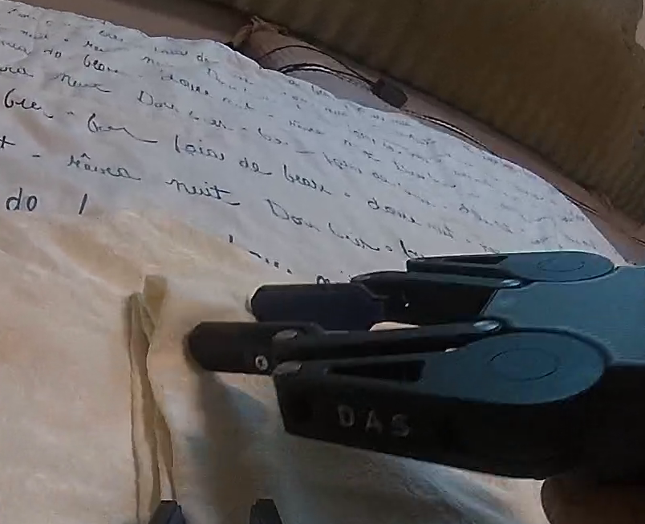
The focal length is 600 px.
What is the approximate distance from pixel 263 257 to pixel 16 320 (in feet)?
0.505

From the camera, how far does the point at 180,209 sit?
0.320m

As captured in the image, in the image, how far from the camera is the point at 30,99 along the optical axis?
35.6 cm

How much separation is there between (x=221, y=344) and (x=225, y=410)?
22 mm

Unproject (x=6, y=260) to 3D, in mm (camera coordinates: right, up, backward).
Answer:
(-117, 4, -202)

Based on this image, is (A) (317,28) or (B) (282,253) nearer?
(B) (282,253)

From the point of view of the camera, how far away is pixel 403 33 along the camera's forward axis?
1.513 m

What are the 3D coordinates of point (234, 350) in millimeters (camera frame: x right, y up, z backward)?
(-28, -28, -190)

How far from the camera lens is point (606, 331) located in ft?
0.444

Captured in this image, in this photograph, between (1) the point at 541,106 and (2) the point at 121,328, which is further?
(1) the point at 541,106

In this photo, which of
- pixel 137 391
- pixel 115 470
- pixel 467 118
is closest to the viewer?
pixel 115 470

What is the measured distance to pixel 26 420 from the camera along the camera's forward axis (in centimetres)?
15.5

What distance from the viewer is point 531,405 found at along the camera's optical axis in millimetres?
121

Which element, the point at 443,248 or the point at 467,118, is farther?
the point at 467,118

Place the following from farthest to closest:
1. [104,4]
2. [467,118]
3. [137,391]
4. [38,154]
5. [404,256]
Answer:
1. [467,118]
2. [104,4]
3. [404,256]
4. [38,154]
5. [137,391]

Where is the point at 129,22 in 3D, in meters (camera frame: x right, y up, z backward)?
(-0.443, 0.606, -1.333)

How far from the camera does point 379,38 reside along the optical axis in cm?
150.2

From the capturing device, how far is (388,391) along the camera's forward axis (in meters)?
0.139

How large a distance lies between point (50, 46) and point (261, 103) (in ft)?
0.689

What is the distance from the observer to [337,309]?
21.4 cm

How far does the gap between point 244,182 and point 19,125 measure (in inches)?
5.92

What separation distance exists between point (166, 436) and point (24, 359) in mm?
54

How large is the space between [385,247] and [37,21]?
418 millimetres
